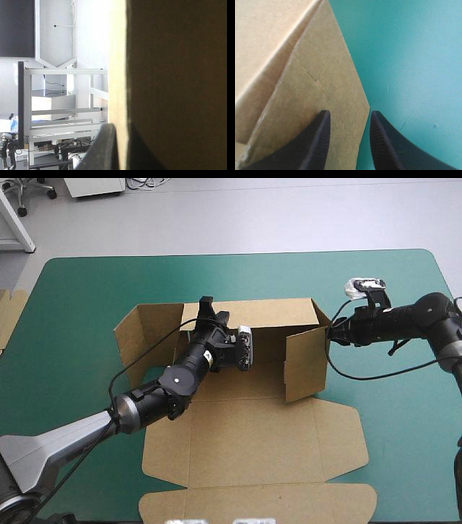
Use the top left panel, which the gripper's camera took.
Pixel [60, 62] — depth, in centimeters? The camera is 521.0 centimeters from pixel [60, 62].
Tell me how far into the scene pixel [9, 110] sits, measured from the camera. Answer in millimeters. About 4660 millimeters.
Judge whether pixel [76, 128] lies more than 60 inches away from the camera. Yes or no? Yes.
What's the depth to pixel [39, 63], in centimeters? Pixel [39, 63] sits about 502.8 centimeters away.
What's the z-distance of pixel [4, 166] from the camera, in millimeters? I'd estimate 2694 millimeters.
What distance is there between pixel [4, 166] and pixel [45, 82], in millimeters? Looks like 3378 millimeters.
